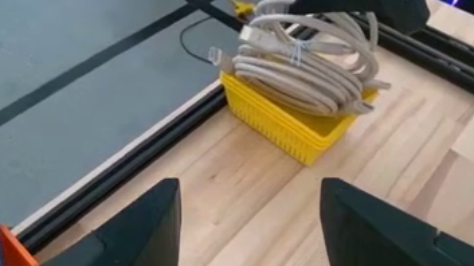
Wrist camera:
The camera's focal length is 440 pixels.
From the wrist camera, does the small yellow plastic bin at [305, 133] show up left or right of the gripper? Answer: For alignment with the small yellow plastic bin at [305, 133], the direction of travel is right.
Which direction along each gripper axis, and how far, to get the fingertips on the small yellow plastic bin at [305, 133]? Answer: The hand-frame displacement from the fingertips to the small yellow plastic bin at [305, 133] is 8.6 centimeters to the right, 11.3 centimeters down and 34.1 centimeters forward.
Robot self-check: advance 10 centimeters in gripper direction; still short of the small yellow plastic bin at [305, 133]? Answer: Yes
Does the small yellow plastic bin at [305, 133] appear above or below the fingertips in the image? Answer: The small yellow plastic bin at [305, 133] appears above the fingertips in the image.
